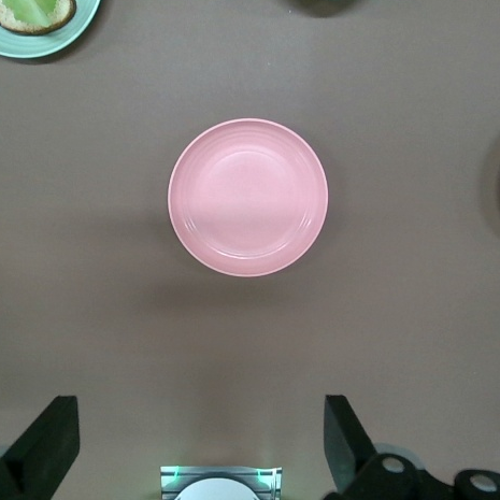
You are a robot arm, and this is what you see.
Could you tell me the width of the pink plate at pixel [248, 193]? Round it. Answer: 20 cm.
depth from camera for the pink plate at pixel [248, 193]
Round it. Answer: 54 cm.
